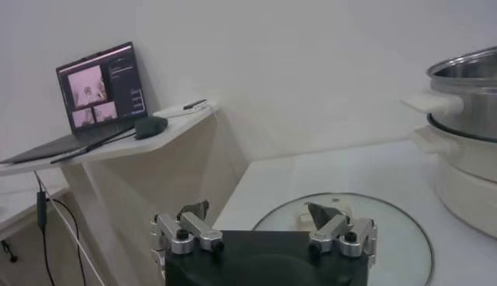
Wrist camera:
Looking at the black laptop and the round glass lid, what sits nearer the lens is the round glass lid.
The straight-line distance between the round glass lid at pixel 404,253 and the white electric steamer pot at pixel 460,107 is 8.3 in.
